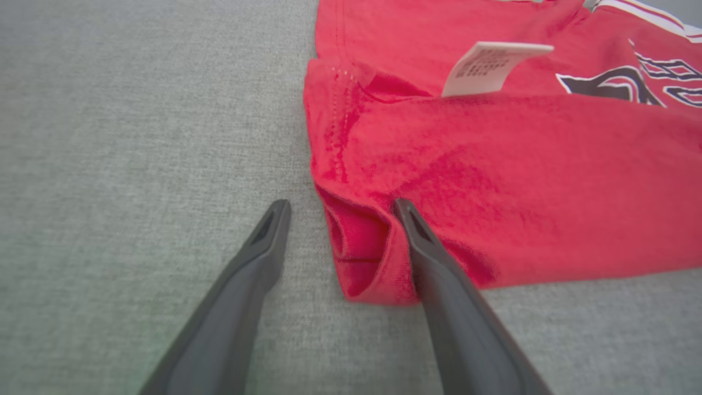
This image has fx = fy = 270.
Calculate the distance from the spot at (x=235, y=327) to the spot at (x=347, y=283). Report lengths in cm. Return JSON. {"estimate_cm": 3.5}
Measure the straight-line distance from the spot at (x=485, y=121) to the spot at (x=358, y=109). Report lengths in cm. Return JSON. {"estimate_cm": 5.6}
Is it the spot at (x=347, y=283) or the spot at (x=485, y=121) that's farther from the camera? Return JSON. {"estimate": "spot at (x=485, y=121)"}
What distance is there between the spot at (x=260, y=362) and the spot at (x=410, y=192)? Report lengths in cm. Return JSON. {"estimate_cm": 7.4}
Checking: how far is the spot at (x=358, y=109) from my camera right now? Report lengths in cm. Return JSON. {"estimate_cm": 11.9}
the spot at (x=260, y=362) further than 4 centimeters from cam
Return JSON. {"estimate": true}
